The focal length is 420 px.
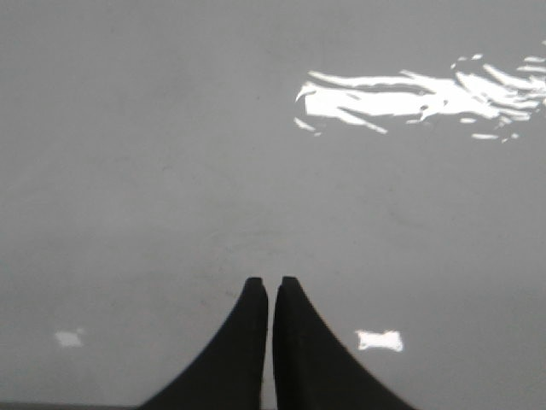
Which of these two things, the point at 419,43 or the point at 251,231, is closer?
the point at 251,231

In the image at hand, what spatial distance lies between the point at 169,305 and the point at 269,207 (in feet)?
0.207

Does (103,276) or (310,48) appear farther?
(310,48)

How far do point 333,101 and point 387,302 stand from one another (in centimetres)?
9.9

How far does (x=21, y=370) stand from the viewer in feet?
0.603

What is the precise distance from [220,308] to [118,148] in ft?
0.304

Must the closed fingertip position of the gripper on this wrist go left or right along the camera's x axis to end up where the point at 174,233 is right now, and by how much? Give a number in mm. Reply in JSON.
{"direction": "left", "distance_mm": 46}

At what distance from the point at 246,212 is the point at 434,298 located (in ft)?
0.302

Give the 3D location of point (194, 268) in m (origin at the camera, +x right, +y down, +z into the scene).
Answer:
(-0.036, 0.037, 0.192)

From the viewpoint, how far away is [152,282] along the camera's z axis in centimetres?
19.1

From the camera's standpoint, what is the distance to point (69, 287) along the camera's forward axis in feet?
0.628

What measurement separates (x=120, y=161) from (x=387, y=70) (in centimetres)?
14.1

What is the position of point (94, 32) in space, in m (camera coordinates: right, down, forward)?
(-0.094, -0.081, 0.222)

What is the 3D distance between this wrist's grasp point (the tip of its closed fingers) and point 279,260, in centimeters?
7.7

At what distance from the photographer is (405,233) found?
0.194m

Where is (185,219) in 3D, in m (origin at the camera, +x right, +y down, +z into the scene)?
(-0.041, 0.015, 0.198)

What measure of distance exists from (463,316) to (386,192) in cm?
6.3

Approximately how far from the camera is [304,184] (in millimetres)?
201

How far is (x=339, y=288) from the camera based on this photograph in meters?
0.189

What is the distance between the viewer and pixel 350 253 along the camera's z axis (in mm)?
193

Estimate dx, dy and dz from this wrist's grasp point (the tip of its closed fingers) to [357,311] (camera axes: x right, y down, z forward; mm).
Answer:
(37, 21, 70)

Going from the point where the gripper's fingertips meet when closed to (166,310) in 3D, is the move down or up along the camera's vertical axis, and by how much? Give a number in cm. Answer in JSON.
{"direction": "down", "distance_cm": 2.1}

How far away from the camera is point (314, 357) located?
0.249ft

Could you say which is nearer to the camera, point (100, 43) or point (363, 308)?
point (363, 308)

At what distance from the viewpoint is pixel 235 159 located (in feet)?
0.673
